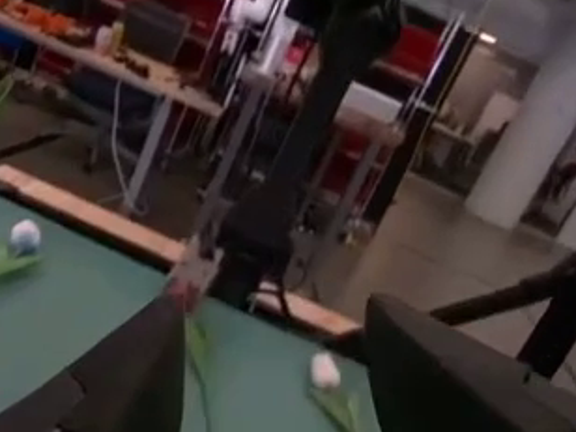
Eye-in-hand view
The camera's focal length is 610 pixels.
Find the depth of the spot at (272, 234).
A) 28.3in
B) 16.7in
A)
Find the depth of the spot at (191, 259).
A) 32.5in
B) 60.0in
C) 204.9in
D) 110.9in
A)
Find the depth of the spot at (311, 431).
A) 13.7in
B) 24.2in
B)
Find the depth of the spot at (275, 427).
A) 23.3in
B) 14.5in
A)
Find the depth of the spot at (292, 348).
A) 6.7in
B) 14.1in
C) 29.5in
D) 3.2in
C)
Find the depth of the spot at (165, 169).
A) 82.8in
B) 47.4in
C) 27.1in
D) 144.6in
D)
